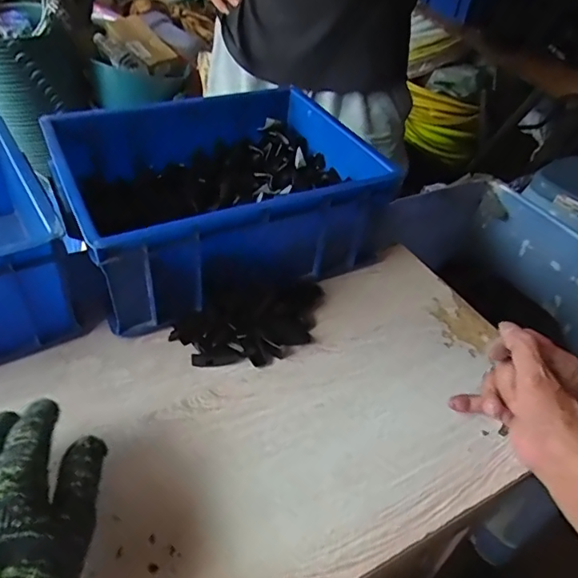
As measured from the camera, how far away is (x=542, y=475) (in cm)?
41.6

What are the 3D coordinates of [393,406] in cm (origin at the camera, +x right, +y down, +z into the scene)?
(10.0, 11.2, 49.0)

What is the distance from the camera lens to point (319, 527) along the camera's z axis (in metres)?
0.401

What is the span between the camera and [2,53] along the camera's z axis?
4.091ft

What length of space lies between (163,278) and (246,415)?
15.2 cm

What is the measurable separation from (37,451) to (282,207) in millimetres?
298

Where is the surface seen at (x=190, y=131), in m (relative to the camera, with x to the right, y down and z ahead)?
(-0.131, -0.209, 0.679)

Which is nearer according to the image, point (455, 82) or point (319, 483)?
point (319, 483)

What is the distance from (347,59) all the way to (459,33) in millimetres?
700

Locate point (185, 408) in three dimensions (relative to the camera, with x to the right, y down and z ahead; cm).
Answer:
(-9.5, 11.0, 46.9)

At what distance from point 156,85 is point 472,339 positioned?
121.4 cm

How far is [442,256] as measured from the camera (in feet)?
3.096

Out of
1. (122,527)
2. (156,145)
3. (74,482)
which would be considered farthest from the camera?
(156,145)

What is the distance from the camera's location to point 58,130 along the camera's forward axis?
2.102ft

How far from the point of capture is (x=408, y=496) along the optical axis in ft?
1.397

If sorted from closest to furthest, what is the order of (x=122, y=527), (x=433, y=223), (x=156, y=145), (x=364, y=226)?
(x=122, y=527), (x=364, y=226), (x=156, y=145), (x=433, y=223)

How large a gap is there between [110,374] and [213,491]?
15.5 centimetres

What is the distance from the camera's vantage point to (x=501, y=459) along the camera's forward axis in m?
0.456

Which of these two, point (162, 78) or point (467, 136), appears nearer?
point (162, 78)

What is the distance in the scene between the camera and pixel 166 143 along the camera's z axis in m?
0.662

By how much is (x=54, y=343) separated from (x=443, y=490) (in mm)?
388

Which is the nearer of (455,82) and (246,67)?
(246,67)

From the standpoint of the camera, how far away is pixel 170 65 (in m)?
1.475
